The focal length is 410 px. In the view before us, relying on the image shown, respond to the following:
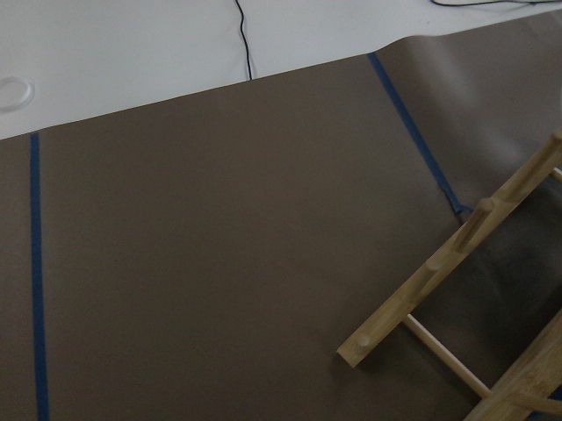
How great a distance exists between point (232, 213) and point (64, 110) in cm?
36.9

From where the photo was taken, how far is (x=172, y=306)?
368mm

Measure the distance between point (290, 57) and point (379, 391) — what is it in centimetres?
49.5

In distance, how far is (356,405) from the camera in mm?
326

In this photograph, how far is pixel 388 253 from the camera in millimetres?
378

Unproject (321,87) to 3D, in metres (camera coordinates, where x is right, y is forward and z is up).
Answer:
(0.046, 0.469, 0.145)

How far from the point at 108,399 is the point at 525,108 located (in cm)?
50.0

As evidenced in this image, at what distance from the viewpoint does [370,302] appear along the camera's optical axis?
1.181 ft

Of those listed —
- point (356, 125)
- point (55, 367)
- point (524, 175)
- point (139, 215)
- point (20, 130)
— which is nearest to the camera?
point (524, 175)

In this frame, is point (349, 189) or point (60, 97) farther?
point (60, 97)

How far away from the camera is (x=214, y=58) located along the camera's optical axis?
2.099 feet

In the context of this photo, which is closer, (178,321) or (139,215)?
(178,321)

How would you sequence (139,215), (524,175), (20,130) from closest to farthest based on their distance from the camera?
(524,175), (139,215), (20,130)

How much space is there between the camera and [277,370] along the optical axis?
1.117 feet

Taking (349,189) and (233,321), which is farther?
(349,189)

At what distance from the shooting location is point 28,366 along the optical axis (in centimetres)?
35.2

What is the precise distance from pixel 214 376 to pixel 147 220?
16.4 cm

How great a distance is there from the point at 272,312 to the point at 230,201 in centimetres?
12.0

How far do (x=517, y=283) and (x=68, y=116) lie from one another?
0.61m

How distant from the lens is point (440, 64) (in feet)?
1.55

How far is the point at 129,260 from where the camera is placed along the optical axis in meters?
0.39

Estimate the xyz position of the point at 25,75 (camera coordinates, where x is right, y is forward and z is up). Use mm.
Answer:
(-402, 638, 216)

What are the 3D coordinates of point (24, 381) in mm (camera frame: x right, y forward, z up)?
(-220, 347, -144)
